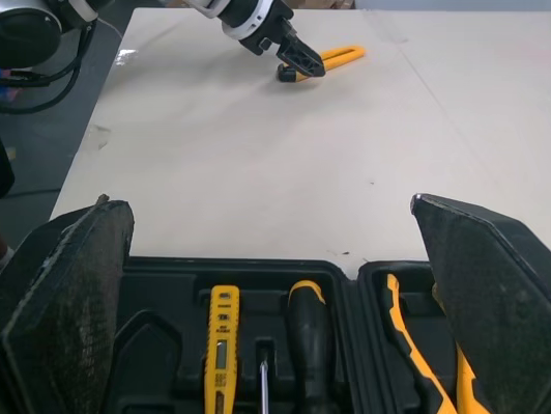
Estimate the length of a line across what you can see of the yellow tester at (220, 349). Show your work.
True size ≈ 1.5 cm
Opposite edges: (208, 349), (237, 350)
Apparent size = √((237 − 208)² + (350 − 349)²) = 29 px
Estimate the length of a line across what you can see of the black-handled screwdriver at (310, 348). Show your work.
True size ≈ 2.4 cm
Opposite edges: (290, 350), (332, 346)
Apparent size = √((332 − 290)² + (350 − 346)²) = 42 px
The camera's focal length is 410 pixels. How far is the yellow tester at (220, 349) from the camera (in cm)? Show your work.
Distance from the camera = focal length × true size ÷ apparent size = 410 × 1.5 ÷ 29 = 21.2 cm
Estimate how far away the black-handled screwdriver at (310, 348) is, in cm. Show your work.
Distance from the camera = focal length × true size ÷ apparent size = 410 × 2.4 ÷ 42 = 23.4 cm
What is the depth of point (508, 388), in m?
0.07
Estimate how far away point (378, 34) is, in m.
0.59
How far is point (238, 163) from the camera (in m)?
0.38
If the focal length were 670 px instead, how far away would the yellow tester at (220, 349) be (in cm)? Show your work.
Distance from the camera = focal length × true size ÷ apparent size = 670 × 1.5 ÷ 29 = 34.7 cm
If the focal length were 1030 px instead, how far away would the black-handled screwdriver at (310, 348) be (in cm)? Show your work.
Distance from the camera = focal length × true size ÷ apparent size = 1030 × 2.4 ÷ 42 = 58.9 cm
